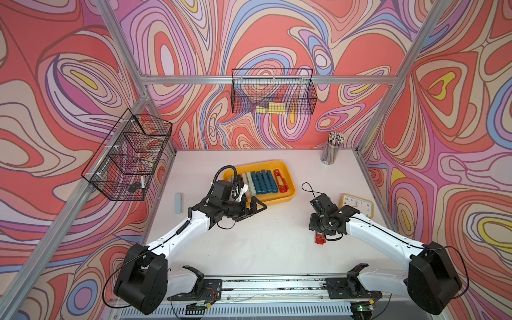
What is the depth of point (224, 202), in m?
0.699
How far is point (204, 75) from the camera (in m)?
0.921
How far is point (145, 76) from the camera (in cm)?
88.9
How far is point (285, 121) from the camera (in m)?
1.129
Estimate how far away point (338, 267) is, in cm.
82.0
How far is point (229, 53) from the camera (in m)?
0.856
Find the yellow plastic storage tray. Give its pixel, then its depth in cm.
(286, 168), 105.6 cm
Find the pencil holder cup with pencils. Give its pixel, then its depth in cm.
(335, 139), 102.6 cm
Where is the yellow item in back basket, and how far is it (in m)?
(273, 106), 0.925 m
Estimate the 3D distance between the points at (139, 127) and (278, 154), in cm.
77.2
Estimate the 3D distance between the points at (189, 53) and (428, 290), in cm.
108.6
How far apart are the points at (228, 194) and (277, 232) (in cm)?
35.5
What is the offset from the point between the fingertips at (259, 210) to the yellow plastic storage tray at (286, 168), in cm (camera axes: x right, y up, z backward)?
14.7, 17.5, -25.5
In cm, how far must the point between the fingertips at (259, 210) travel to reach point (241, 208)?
10.2
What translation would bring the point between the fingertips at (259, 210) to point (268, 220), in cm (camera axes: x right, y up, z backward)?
4.6, -7.7, -13.3
